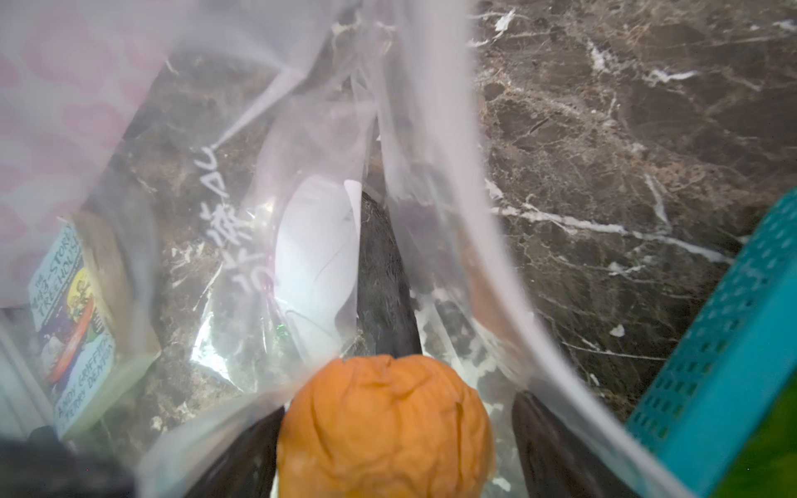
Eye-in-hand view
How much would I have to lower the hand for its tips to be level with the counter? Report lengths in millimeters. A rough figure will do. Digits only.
123

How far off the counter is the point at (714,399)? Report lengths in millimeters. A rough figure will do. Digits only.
106

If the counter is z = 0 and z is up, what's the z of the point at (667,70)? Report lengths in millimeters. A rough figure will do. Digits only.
0

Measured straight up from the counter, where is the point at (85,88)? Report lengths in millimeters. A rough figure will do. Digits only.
26

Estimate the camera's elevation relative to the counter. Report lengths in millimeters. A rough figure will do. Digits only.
221

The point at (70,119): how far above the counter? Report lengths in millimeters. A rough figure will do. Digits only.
24

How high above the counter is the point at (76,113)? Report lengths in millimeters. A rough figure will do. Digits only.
22

